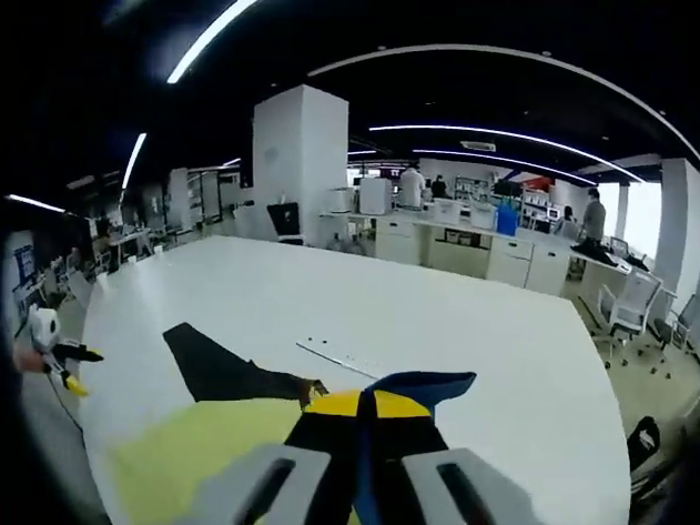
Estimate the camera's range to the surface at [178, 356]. 39 cm
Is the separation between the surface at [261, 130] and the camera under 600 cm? yes
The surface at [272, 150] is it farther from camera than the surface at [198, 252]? yes
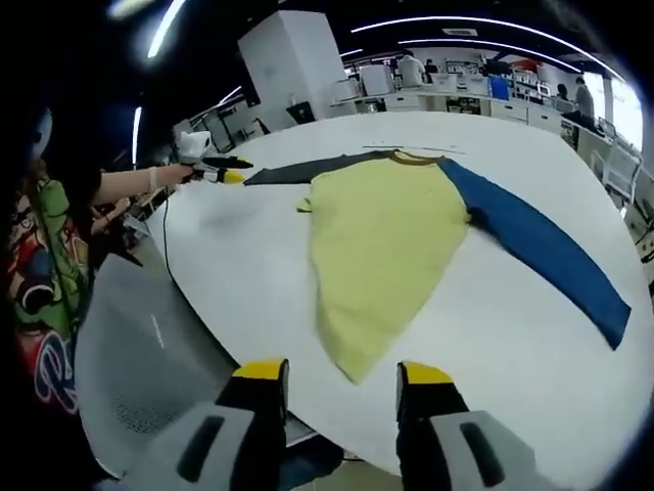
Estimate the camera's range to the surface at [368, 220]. 30 cm
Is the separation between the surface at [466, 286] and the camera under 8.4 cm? no
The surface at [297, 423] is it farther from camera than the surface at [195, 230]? no
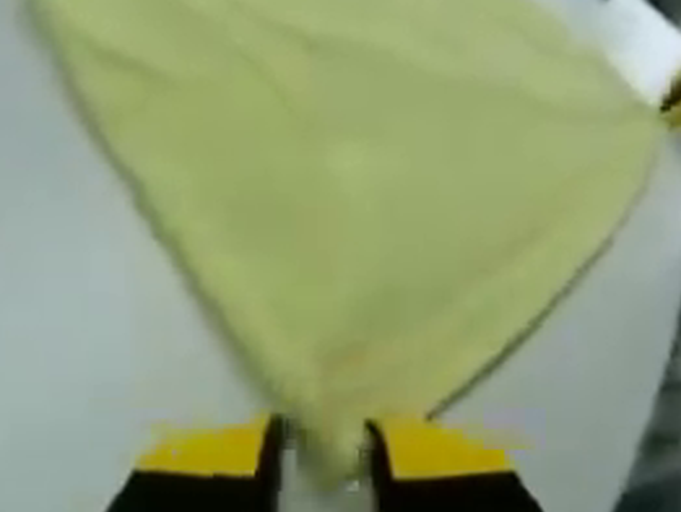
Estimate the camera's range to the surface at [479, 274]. 19 cm
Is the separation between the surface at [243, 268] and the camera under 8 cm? no
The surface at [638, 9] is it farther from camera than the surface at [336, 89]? yes
